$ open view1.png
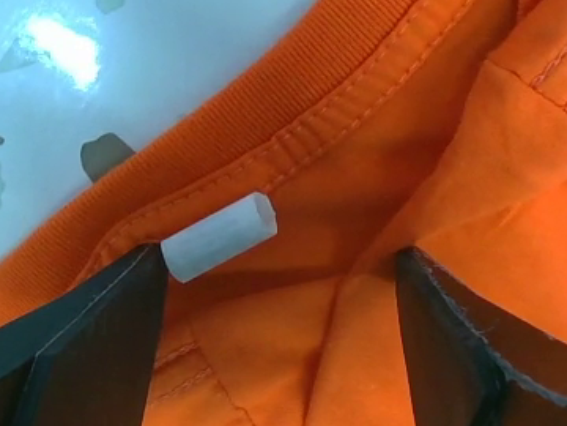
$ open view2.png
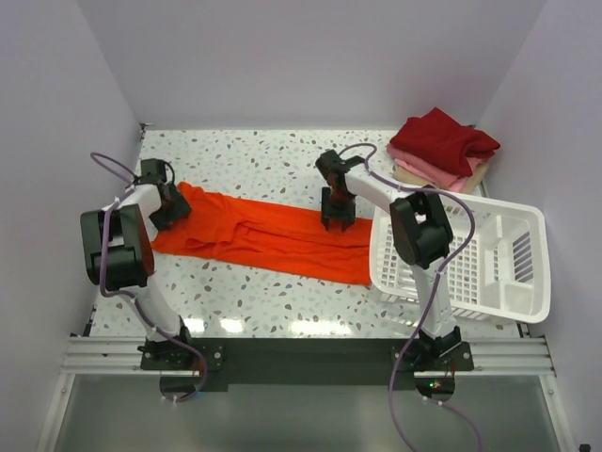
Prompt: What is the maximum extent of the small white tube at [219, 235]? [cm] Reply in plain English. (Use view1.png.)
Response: Probably 3 cm.

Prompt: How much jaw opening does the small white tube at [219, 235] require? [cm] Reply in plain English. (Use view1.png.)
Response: 1 cm

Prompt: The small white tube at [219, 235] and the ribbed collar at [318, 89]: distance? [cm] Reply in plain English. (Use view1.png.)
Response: Best guess: 4 cm.

